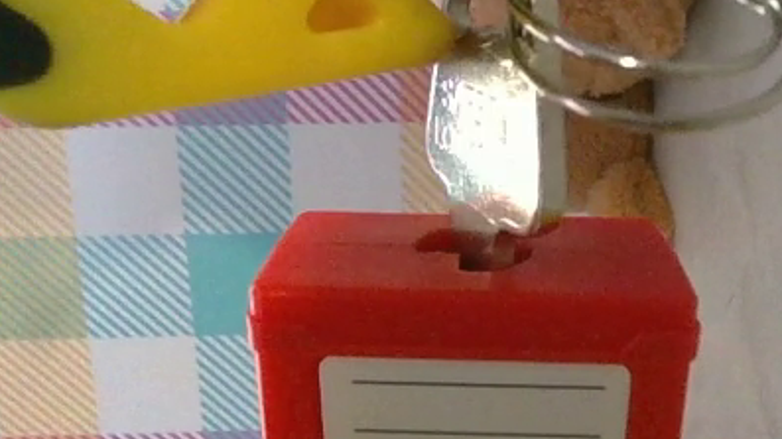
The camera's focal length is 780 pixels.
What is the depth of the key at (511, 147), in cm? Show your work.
Actual size ≈ 1.3 cm
Edge pixels: (428, 151), (564, 146)
Apparent size = √((564 - 428)² + (151 - 146)²) = 136 px
Distance = focal length · actual size / apparent size = 780 · 1.3 / 136 = 7.5 cm
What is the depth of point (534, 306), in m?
0.06
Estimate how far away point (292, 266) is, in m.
0.07
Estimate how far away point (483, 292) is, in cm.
6.4
